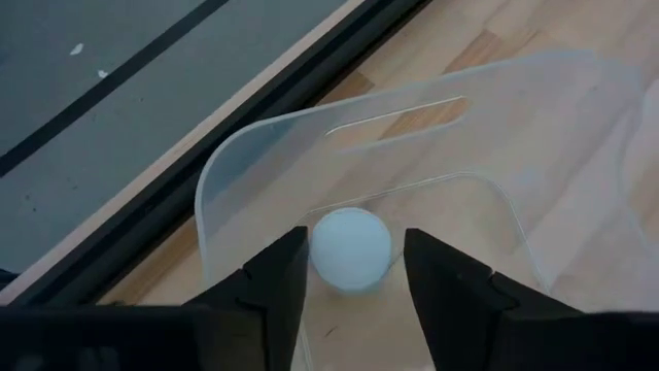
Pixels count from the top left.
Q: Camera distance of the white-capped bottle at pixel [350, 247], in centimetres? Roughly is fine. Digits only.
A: 10
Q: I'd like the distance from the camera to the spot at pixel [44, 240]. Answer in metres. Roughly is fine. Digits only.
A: 0.95
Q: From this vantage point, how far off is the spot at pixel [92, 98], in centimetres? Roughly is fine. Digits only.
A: 109
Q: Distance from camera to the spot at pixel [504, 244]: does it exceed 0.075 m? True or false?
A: True.
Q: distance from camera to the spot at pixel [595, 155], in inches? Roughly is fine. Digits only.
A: 7
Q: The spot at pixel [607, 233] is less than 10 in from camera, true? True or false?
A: True.
